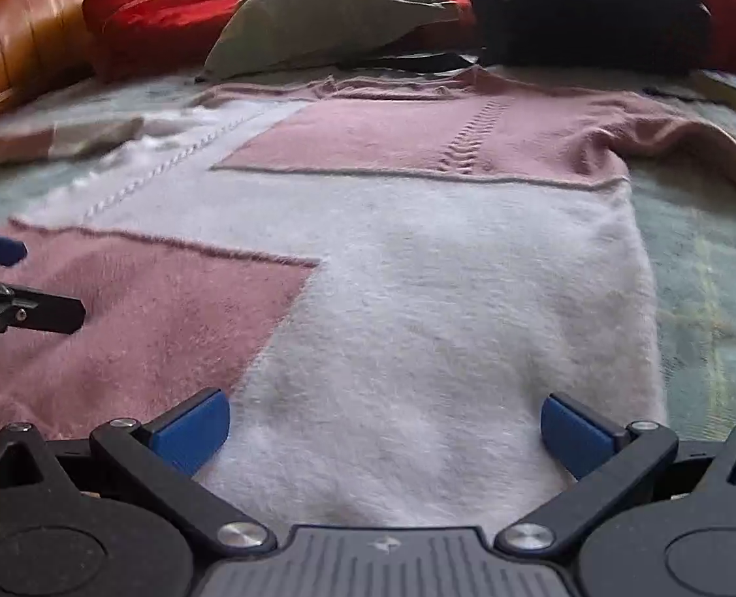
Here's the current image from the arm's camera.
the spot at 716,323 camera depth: 16.7 centimetres
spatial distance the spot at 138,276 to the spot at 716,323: 27.0 centimetres
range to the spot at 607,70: 56.1 centimetres
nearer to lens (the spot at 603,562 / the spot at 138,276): the spot at 603,562
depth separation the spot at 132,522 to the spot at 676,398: 8.4 centimetres
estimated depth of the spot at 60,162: 44.7 centimetres
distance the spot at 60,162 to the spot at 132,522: 52.8 centimetres
